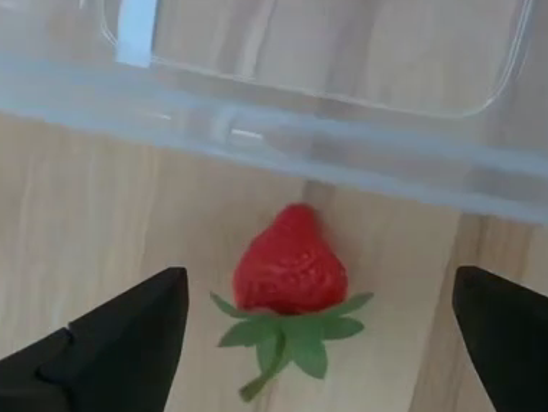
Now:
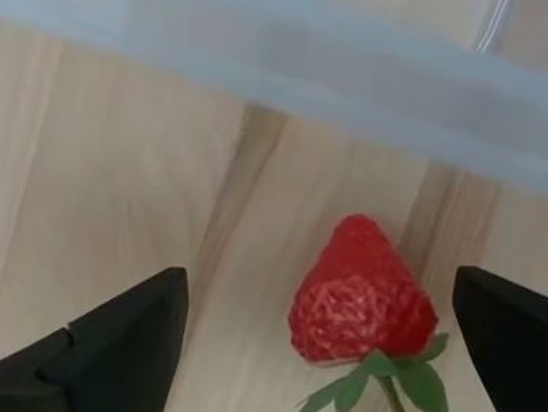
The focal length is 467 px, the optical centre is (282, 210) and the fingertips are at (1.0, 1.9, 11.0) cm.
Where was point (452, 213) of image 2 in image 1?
[491, 241]
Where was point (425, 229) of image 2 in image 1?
[470, 251]
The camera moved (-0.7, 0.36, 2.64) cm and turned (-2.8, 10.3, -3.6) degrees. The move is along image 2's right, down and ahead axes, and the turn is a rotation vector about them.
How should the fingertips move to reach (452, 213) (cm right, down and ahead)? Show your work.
In image 1: (491, 241)
Lens distortion: small
Without the rotation = (491, 241) rotated by (2.8, -10.3, 3.6) degrees = (395, 227)
Parallax in x = 395 - 452 = -57 px
Pixels from centre = 395 - 282 = 113 px
Depth = (focal length · move right - pixels from centre · move ahead) / parallax = (467 · (-0.7) - 113 · 2.64) / (-57) = (-326.9 - 298.32) / (-57) = -625.22 / (-57) = 11.0 cm
Right of the camera = (x - centre x) · depth / focal length = (452 - 282) · 11.0 / 467 = 4.0 cm
Down from the camera = (y - centre y) · depth / focal length = (213 - 210) · 11.0 / 467 = 0.1 cm
Offset = (right, down, depth) - fingertips = (4.0, 0.1, 11.0) - (1.0, 1.9, 11.0) = (3.0, -1.8, 0.0) cm
Between the fingers? maybe
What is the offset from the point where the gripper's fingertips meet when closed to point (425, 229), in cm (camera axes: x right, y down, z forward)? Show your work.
In image 1: (470, 251)
Lens distortion: small
Without the rotation = (470, 251) rotated by (2.8, -10.3, 3.6) degrees = (376, 235)
Parallax in x = 376 - 425 = -49 px
Pixels from centre = 376 - 282 = 94 px
Depth = (focal length · move right - pixels from centre · move ahead) / parallax = (467 · (-0.7) - 94 · 2.64) / (-49) = (-326.9 - 248.16) / (-49) = -575.06 / (-49) = 11.7 cm
Right of the camera = (x - centre x) · depth / focal length = (425 - 282) · 11.7 / 467 = 3.6 cm
Down from the camera = (y - centre y) · depth / focal length = (229 - 210) · 11.7 / 467 = 0.5 cm
Offset = (right, down, depth) - fingertips = (3.6, 0.5, 11.7) - (1.0, 1.9, 11.0) = (2.6, -1.4, 0.7) cm
Between the fingers? maybe
